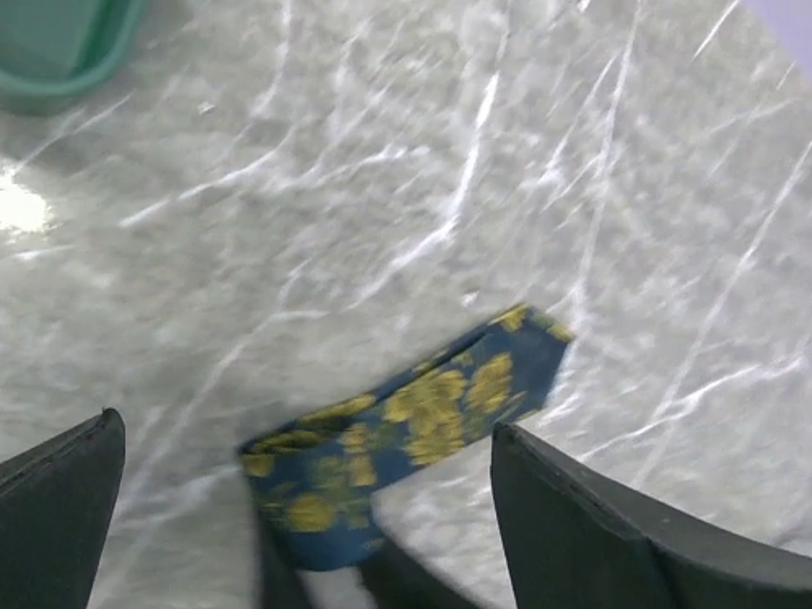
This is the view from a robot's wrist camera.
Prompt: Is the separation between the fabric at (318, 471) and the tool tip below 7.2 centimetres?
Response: No.

